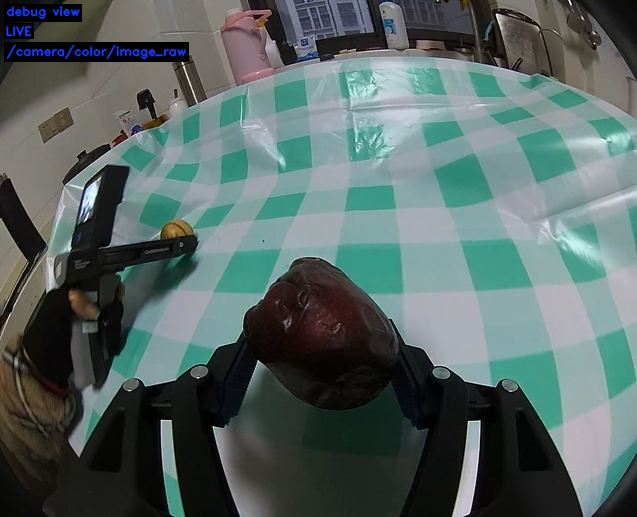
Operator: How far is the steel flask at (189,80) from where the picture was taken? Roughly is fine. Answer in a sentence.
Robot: The steel flask at (189,80) sits about 48cm away.
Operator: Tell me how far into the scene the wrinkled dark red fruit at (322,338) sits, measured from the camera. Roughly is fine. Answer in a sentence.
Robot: The depth is 8cm.
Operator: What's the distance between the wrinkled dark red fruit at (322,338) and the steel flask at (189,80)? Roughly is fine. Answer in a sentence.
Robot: It's about 78cm.
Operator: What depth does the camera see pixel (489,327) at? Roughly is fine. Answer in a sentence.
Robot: The depth is 13cm.
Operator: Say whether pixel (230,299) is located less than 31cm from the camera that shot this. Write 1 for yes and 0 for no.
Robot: 1
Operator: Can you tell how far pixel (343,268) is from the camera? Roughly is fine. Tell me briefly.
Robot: Estimated at 20cm.
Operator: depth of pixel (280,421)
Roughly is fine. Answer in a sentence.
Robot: Its depth is about 12cm.
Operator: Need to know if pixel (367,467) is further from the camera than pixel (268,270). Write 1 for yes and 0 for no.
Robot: 0
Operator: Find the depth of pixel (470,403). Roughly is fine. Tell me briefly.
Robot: 6cm or so.
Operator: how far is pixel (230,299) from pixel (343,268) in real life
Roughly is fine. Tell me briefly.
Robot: Best guess: 10cm.
